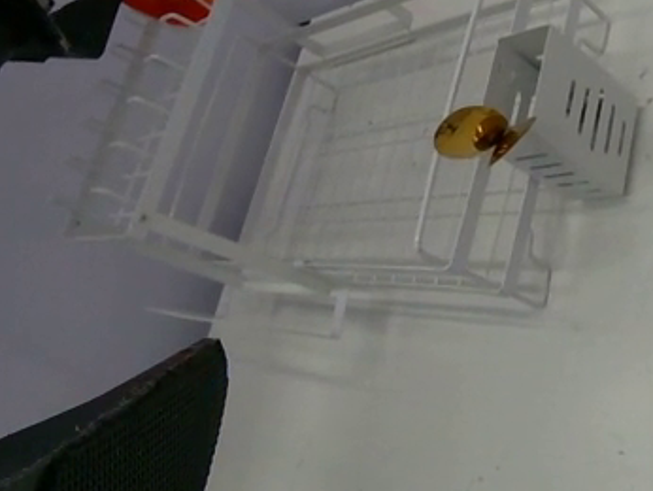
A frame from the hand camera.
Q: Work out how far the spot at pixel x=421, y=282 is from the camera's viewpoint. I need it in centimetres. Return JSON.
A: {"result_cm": 65.8}
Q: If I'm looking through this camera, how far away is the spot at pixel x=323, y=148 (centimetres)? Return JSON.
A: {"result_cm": 89.4}
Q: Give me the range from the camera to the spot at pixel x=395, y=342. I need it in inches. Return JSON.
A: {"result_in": 26.4}
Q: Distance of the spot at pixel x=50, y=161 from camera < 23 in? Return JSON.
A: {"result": false}
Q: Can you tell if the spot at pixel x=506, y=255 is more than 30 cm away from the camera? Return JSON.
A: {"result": true}
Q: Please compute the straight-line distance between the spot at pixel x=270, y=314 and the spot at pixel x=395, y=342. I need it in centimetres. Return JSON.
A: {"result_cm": 22.2}
